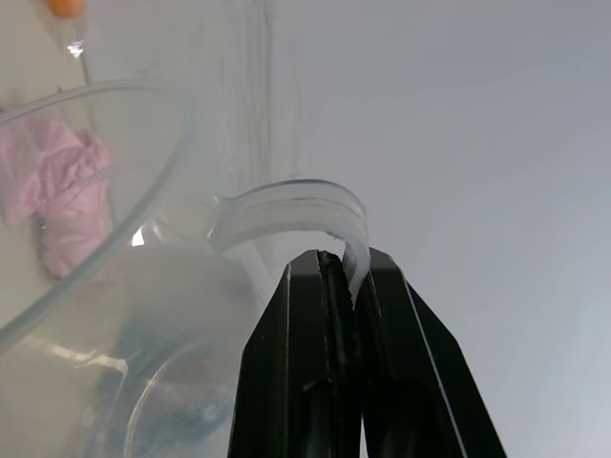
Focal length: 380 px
does the point at x=248, y=128 exceed 300 millimeters in distance from the camera
Answer yes or no.
Yes.
I want to know how far the point at x=83, y=74 is from the camera. Give it in millimetres.
539
how much further back is the point at x=46, y=40 compared to the point at x=70, y=162
Give it in millimetres.
66
Give me the depth of the point at x=383, y=318. Give it in millimetres.
65
